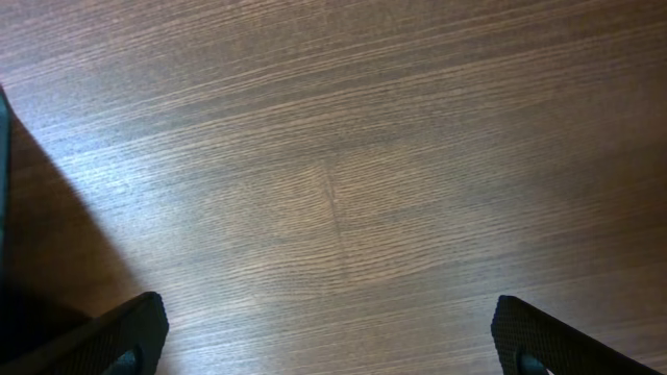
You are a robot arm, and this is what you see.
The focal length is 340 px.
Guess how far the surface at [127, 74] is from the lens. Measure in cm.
roughly 23.3 cm

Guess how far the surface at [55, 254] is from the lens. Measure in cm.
roughly 25.8 cm

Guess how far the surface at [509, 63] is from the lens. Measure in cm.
roughly 23.1 cm

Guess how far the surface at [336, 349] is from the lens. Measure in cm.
roughly 27.2 cm

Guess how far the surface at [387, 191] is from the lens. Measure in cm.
roughly 24.7 cm

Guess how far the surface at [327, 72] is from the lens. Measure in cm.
roughly 23.2 cm

